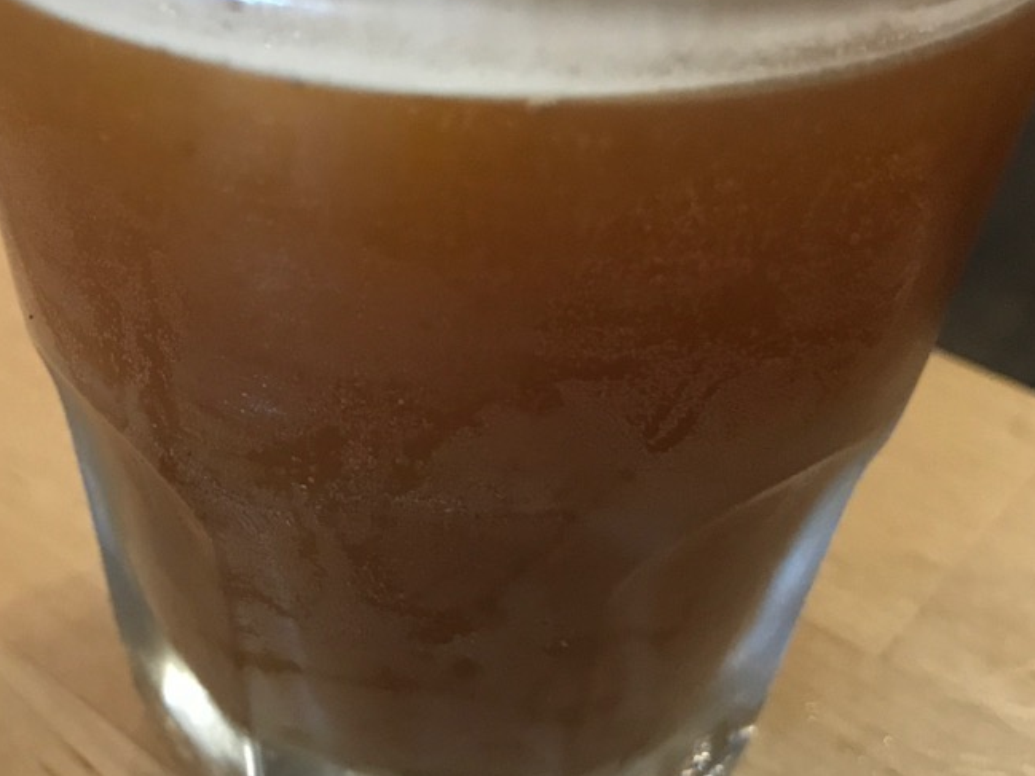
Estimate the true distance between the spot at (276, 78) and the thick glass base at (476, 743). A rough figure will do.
Approximately 3 inches
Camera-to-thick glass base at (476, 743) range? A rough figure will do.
Approximately 9 inches
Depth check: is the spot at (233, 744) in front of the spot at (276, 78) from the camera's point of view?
No
